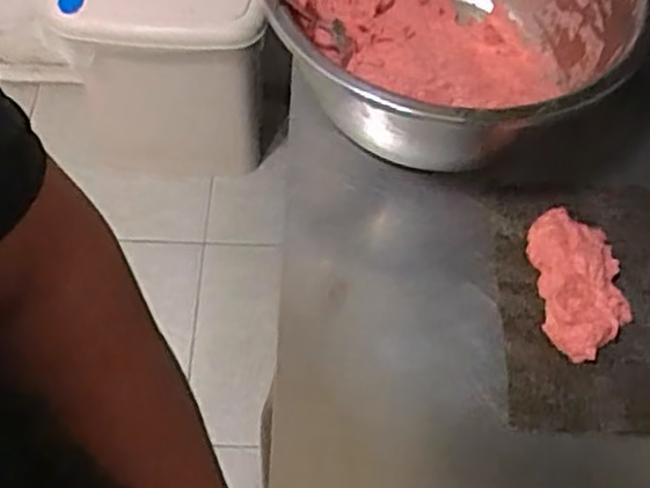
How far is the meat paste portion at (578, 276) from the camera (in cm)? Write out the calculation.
Edge pixels: (559, 208), (592, 362)
Actual span ≈ 11.4 cm
Apparent span = √((592 − 559)² + (362 − 208)²) = 157 px
Focal length ≈ 780 px
Distance = focal length × actual span ÷ apparent span = 780 × 11.4 ÷ 157 = 56.6 cm
